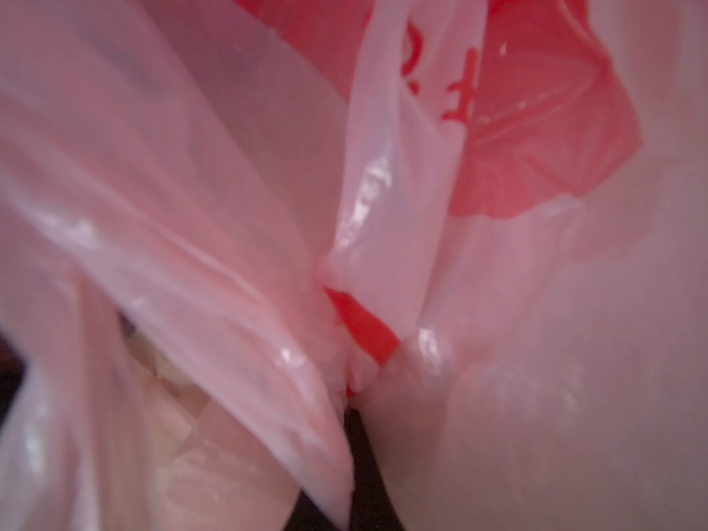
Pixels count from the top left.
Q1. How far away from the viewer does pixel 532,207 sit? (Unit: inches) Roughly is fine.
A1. 3 inches

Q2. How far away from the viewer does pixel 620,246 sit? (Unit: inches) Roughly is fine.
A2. 3 inches

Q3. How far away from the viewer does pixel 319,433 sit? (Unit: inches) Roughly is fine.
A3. 3 inches

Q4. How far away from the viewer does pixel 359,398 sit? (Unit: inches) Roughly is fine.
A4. 4 inches

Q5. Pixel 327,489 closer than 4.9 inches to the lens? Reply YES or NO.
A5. YES

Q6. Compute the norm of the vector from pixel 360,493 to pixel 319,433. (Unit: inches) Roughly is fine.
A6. 1 inch

